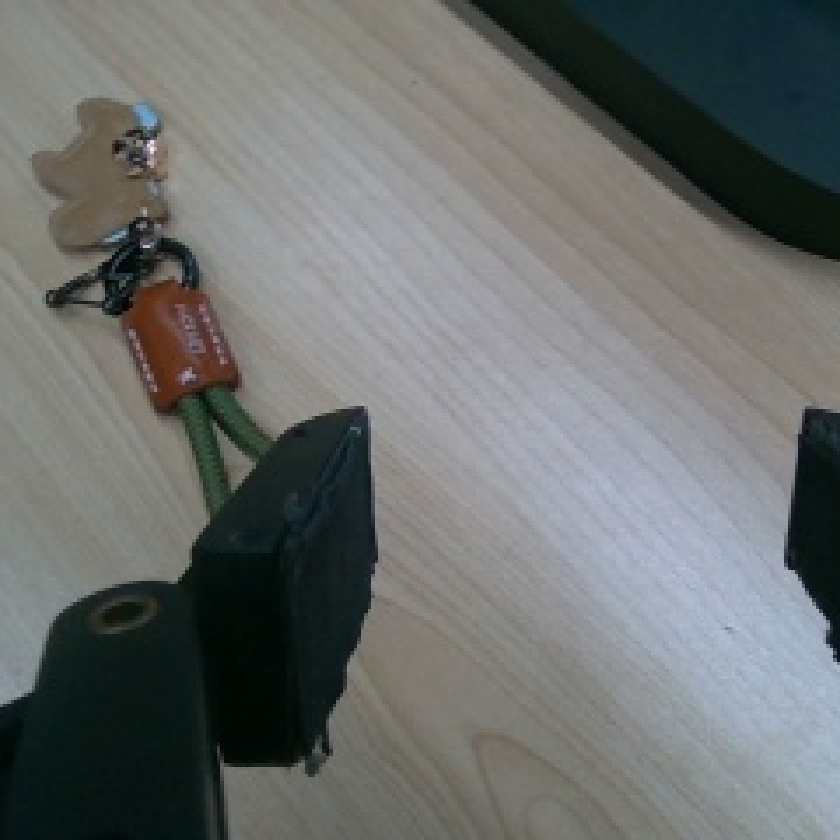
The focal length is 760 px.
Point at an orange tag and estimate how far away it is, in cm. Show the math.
Position in the image: (176, 344)
Edge pixels: (136, 355), (218, 326)
Size in the image = sqrt((218 - 136)^2 + (355 - 326)^2) = 87 px
Actual size: about 2.4 cm
Depth = focal length * actual size / size in the image = 760 * 2.4 / 87 = 21.0 cm
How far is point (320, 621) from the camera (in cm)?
7.6
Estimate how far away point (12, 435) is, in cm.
21.7
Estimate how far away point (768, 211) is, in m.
0.232
